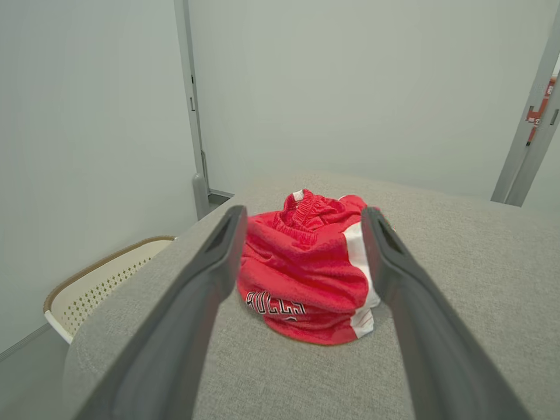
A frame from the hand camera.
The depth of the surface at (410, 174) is 80.9cm.
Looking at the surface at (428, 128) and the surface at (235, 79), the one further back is the surface at (235, 79).
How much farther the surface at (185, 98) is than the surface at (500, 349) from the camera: 53.0cm.
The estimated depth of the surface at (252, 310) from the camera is 28.2cm.
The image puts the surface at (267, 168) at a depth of 101.4cm.
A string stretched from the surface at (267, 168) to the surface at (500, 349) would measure 85.7cm.
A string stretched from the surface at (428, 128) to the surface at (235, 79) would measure 61.0cm.
